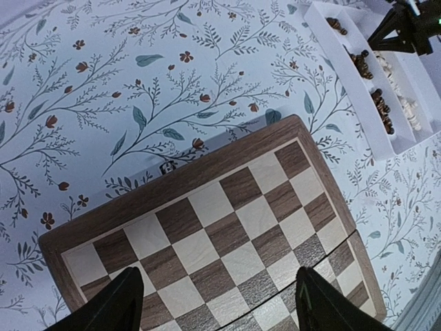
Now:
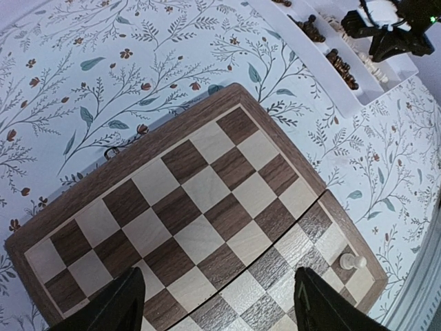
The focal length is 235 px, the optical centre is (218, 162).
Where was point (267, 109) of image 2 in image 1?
[316, 144]
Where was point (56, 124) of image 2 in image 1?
[104, 120]
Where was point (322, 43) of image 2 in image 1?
[369, 80]
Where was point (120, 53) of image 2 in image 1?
[180, 55]
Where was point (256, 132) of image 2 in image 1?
[308, 169]
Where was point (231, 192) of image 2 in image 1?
[278, 223]
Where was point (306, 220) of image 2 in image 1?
[334, 255]
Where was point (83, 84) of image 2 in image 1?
[138, 81]
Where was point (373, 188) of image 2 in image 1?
[391, 230]
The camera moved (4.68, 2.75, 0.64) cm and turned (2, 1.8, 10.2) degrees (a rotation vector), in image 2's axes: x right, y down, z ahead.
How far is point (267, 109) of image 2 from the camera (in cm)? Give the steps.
Same point in image 1: (316, 144)
Lens distortion: too large to triangulate
Depth by eye: about 26.0 cm
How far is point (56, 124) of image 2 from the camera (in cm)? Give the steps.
Same point in image 1: (104, 120)
Lens distortion: too large to triangulate
Depth by eye: about 21.2 cm
